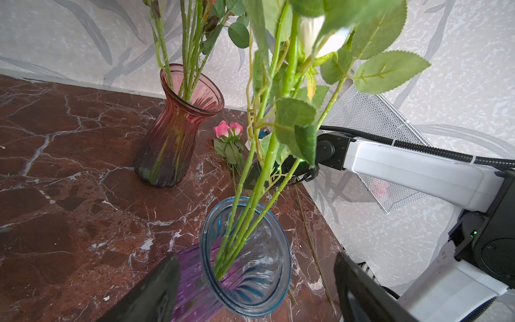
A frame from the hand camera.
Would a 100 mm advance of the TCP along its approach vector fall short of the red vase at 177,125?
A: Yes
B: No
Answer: A
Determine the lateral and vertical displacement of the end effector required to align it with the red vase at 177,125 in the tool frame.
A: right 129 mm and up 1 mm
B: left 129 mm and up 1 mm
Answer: B
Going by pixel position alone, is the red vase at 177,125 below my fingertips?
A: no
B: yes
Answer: A
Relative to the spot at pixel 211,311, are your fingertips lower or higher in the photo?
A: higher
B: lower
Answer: A
